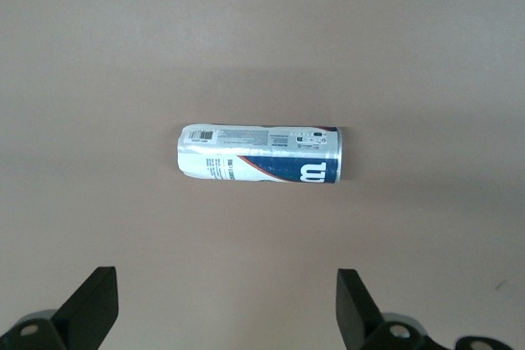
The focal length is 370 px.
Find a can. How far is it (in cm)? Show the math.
Location: (278, 154)
Edges: (178, 151), (340, 154)
Size in pixels = √((340 − 178)² + (154 − 151)²) = 162 px
Physical size ≈ 20.5 cm
Depth = focal length × physical size / size in pixels = 370 × 20.5 / 162 = 46.8 cm
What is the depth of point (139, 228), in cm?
59.5
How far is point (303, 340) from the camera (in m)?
0.60
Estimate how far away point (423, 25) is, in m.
0.48
